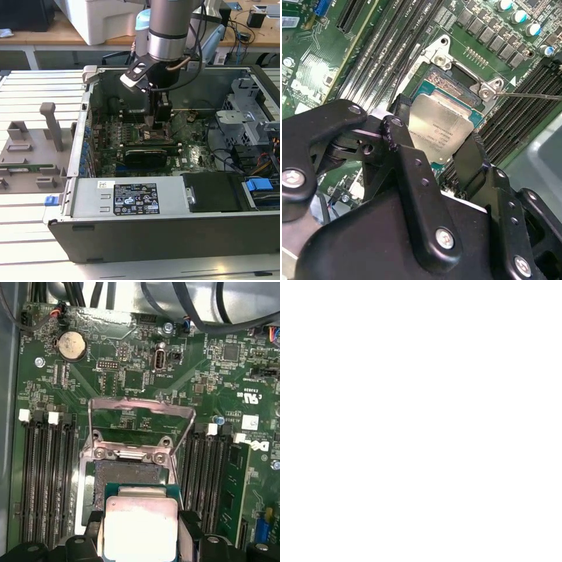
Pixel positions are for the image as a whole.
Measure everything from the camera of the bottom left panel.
Looking at this photo, what's the depth of the cpu at <140, 531>? (Unit: millimeters) Tell me briefly.
From the viewpoint of this photo, the cpu at <140, 531> is 149 millimeters away.
Depth estimate for the surface at <193, 379>, please. (Unit: millimeters) Tell me briefly.
The camera is separated from the surface at <193, 379> by 204 millimeters.
Work out how far the cpu at <140, 531> is from the surface at <178, 446>. (Unit: millimeters) Tell me briefly.
Between the cpu at <140, 531> and the surface at <178, 446>, the distance is 77 millimeters.
What distance separates the open socket at <126, 473> from the camera? (Unit: millimeters) Tell me briefly.
The camera sees the open socket at <126, 473> at a depth of 199 millimeters.
